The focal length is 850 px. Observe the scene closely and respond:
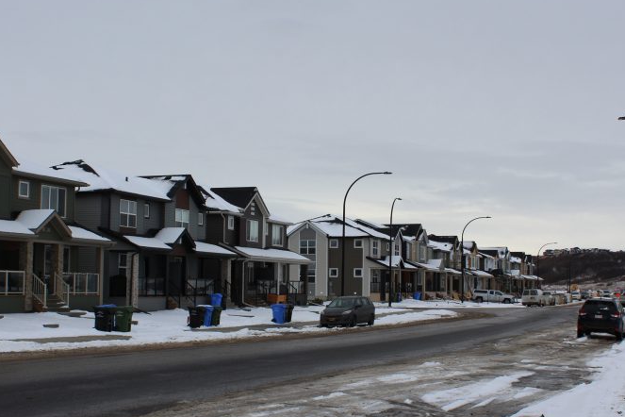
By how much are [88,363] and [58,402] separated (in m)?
6.51

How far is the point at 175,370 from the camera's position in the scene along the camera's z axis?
1778 centimetres

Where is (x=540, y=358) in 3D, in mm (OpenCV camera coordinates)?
(6000, 3958, 22393)

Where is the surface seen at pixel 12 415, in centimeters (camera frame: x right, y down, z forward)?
(-405, 279, 1136)

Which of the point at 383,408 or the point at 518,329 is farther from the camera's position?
the point at 518,329

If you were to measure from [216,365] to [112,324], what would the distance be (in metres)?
11.4

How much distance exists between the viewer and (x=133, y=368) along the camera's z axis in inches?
711

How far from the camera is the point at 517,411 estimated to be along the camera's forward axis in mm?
12648

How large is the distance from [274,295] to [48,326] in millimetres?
27599

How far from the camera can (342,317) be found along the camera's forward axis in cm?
3812

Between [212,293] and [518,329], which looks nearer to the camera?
[518,329]

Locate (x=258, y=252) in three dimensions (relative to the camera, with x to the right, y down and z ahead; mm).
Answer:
(-3547, 2891, 55712)

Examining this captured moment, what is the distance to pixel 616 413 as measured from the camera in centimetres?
1234

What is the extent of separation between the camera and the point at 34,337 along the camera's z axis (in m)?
26.0

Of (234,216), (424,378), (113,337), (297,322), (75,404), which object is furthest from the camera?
(234,216)

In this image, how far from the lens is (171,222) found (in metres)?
47.9

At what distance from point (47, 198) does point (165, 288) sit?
29.0 feet

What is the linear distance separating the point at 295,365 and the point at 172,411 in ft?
24.9

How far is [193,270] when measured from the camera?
165 ft

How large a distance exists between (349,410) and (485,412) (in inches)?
79.7

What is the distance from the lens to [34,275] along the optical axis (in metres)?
35.9

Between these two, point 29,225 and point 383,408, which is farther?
point 29,225

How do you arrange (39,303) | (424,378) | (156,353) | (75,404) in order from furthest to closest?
(39,303)
(156,353)
(424,378)
(75,404)
